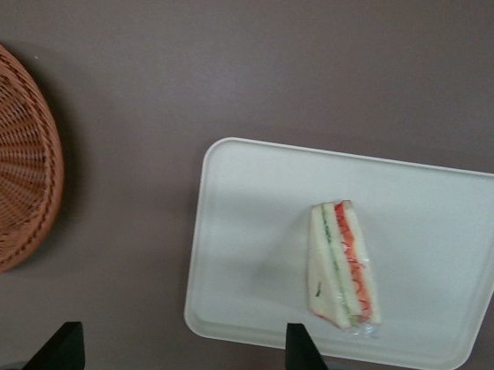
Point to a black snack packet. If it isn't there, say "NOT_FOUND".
NOT_FOUND

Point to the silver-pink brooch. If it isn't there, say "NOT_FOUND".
NOT_FOUND

